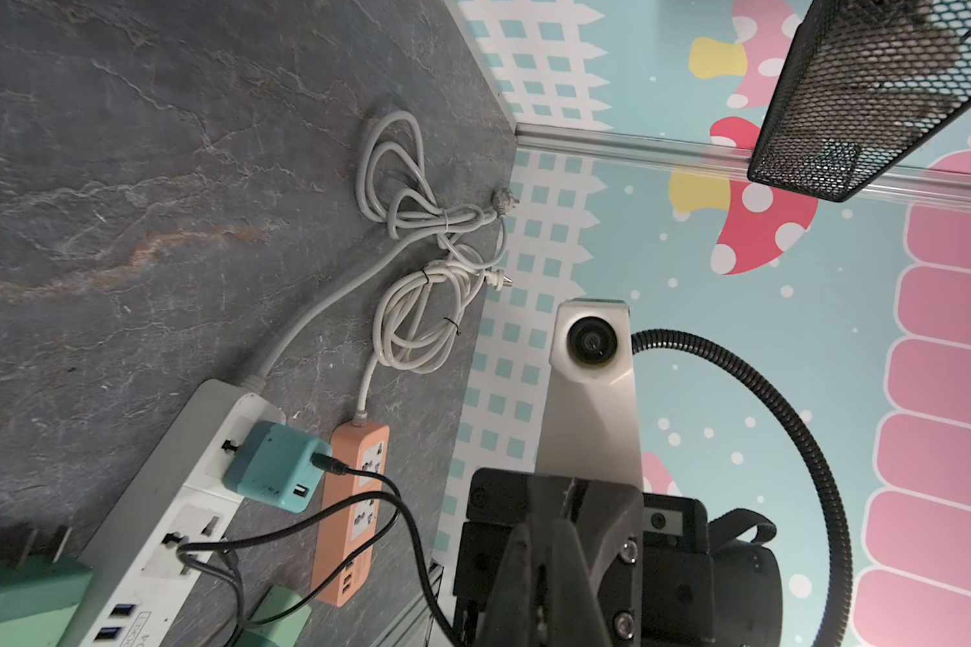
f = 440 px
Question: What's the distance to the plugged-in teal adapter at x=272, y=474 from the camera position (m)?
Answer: roughly 0.257 m

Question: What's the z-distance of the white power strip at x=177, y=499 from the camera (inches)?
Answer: roughly 9.3 in

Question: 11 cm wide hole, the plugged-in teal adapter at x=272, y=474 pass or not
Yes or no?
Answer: yes

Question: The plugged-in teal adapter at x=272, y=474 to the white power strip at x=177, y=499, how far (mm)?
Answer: roughly 45 mm

